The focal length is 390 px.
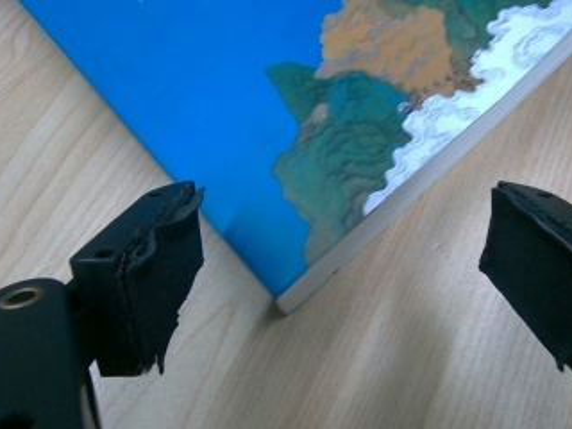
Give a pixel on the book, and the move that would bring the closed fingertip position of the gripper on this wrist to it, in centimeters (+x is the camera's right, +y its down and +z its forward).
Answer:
[295, 108], offset (-1.5, -3.6, 1.3)

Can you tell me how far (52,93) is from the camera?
0.572ft

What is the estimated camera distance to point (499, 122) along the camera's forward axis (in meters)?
0.15

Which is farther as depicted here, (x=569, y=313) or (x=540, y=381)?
(x=540, y=381)

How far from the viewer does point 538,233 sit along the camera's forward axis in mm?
74

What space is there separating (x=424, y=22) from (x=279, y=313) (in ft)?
0.36

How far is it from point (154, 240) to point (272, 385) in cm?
6.6

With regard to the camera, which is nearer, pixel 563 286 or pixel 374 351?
pixel 563 286

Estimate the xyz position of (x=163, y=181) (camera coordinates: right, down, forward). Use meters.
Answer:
(-0.046, -0.013, 0.151)

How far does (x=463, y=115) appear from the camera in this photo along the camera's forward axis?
0.383 ft

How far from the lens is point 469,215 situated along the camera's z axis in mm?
134

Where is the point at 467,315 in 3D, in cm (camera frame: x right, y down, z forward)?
(5.8, 3.2, 12.0)

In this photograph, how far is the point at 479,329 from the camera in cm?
11.8

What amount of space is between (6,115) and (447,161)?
0.18m

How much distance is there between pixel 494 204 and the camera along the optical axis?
8.9 centimetres

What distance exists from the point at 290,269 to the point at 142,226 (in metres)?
0.05

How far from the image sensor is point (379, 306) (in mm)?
124

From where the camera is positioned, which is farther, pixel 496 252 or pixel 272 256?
pixel 272 256
